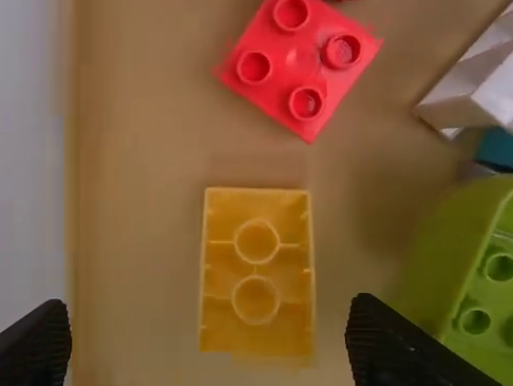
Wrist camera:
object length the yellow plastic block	1.9 in
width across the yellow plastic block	1.3 in
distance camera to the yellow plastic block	4.8 in
